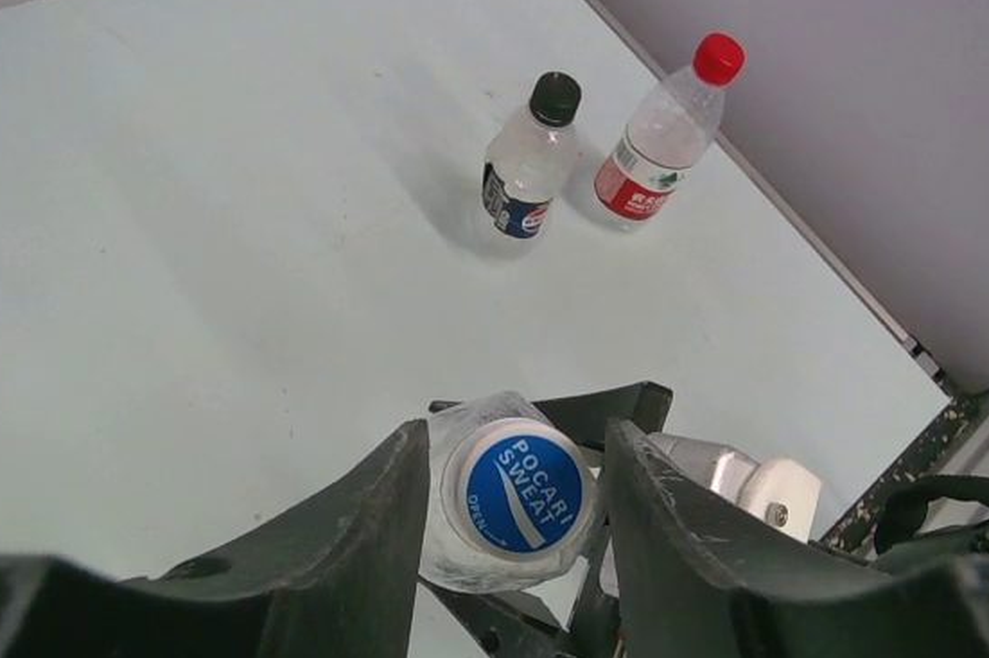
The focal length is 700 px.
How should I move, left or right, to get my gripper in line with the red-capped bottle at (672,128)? Right
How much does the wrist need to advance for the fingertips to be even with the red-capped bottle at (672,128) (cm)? 37.0 cm
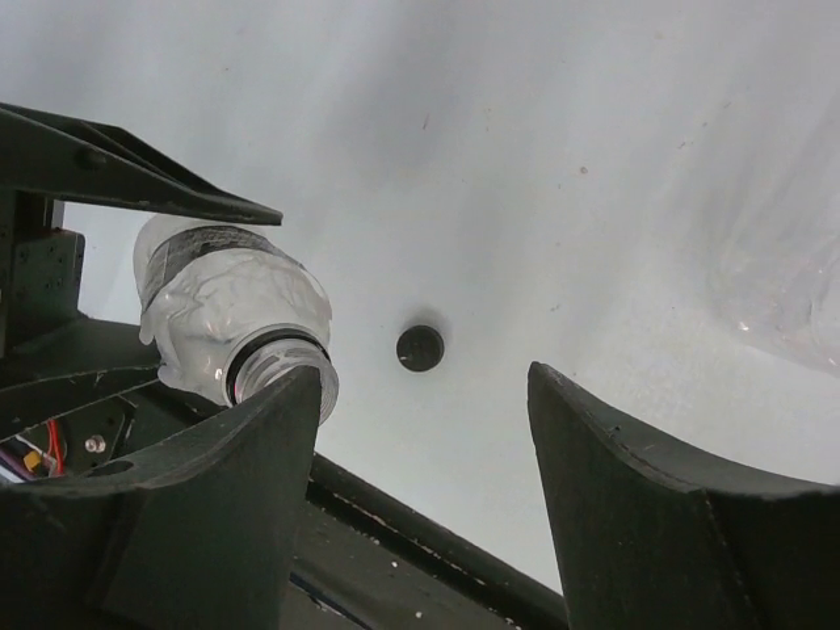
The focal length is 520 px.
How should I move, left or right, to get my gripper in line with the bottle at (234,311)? Left
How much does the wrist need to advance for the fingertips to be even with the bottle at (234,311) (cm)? 2.3 cm
